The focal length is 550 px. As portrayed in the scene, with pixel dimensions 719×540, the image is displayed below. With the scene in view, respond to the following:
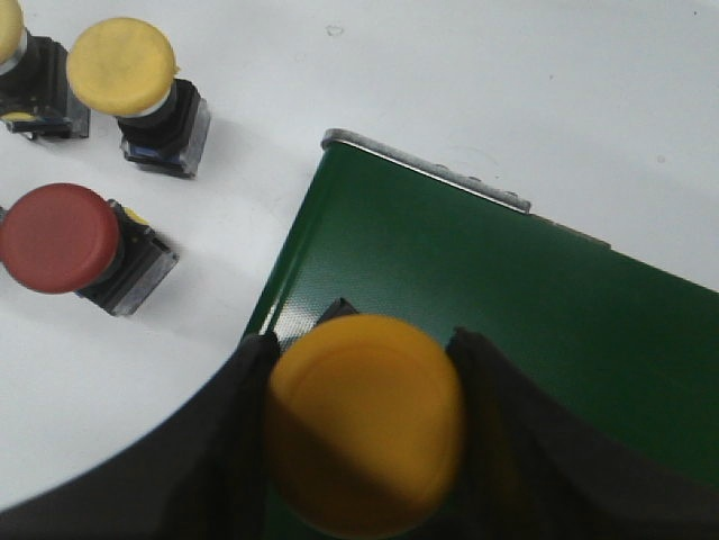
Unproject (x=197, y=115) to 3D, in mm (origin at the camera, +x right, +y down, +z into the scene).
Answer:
(-74, -59, 251)

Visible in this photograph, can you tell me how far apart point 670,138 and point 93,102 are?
271 mm

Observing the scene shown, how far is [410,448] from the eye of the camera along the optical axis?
101 millimetres

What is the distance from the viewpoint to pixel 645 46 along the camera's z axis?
0.298m

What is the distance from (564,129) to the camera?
286 millimetres

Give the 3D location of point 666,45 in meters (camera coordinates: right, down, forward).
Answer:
(0.165, -0.107, 0.299)

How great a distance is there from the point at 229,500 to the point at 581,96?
0.894 feet

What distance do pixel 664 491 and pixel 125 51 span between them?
8.06 inches

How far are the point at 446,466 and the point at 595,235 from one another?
20.6 centimetres

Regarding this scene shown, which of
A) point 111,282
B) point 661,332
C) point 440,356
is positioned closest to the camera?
point 440,356

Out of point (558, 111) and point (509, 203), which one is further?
point (558, 111)

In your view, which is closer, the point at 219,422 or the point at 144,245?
the point at 219,422

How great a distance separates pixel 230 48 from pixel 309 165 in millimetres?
74

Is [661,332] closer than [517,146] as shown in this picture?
Yes

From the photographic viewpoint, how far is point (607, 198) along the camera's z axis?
280 mm

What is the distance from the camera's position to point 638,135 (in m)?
0.288

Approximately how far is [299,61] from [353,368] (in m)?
0.218

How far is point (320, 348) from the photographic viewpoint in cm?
10.5

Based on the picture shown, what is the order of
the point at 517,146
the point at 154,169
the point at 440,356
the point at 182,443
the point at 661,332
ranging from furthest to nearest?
1. the point at 517,146
2. the point at 154,169
3. the point at 661,332
4. the point at 440,356
5. the point at 182,443

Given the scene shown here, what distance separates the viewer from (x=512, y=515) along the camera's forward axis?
0.086m

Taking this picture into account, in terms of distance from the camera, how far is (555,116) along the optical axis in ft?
0.942

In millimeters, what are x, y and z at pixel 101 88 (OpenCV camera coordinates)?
(-91, -55, 196)

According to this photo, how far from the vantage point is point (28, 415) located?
0.241m
